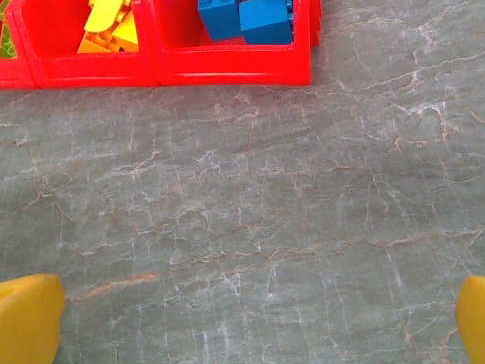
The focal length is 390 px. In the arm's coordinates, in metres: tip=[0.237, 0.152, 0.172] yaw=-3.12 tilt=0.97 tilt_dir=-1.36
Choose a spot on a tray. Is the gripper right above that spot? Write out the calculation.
Tray: pixel (225, 64)
Where the gripper would land: (334, 330)
Gap right in the image ≈ -0.058 m
Gap up in the image ≈ 0.175 m
Image right, in the arm's axes = (cos(yaw), sin(yaw)) = (cos(-3.12), sin(-3.12)) = (-1.000, -0.022)
Image up, in the arm's axes = (-sin(yaw), cos(yaw)) = (0.022, -1.000)
Move = gap right · image right + gap up · image up = -0.058 · (-1.000, -0.022) + 0.175 · (0.022, -1.000) = (0.062, -0.174) m
Target = tip + move = (0.237, 0.152) + (0.062, -0.174) = (0.299, -0.022) m
Length of the move = √(0.062² + (-0.174)²) = 0.185 m
Lined up (within 0.02 m)? 0.185 ≥ 0.02, so no
